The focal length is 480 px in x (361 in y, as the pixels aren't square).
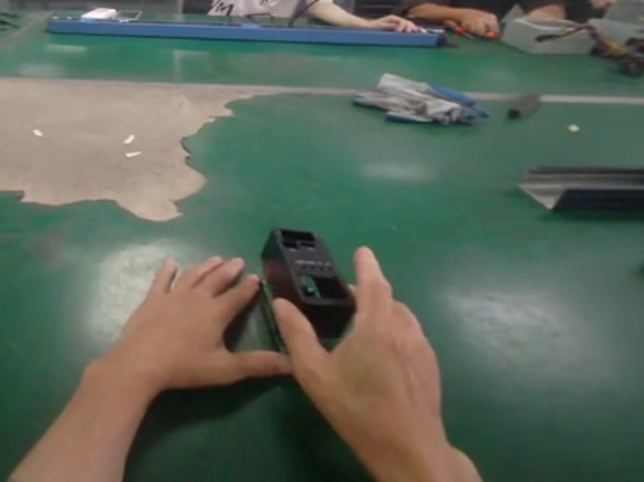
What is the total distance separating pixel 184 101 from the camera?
2.795 ft

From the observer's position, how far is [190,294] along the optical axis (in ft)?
1.446

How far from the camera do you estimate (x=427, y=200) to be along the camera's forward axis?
70.4 cm

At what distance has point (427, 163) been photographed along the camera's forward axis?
792mm

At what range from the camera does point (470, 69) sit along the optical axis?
5.214 ft

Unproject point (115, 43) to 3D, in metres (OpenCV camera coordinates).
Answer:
(-0.563, -0.724, 1.169)

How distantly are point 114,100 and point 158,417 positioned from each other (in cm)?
69.8

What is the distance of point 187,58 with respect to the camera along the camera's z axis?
8.531ft

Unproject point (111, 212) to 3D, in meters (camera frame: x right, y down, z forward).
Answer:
(-0.243, -0.033, 0.546)

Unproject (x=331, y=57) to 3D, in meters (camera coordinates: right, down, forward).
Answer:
(0.050, -0.717, 1.413)

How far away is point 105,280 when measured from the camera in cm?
46.5

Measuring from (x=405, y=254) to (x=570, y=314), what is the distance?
0.149 m

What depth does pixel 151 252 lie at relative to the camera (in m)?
0.505

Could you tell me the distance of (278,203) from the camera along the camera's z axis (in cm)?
63.2
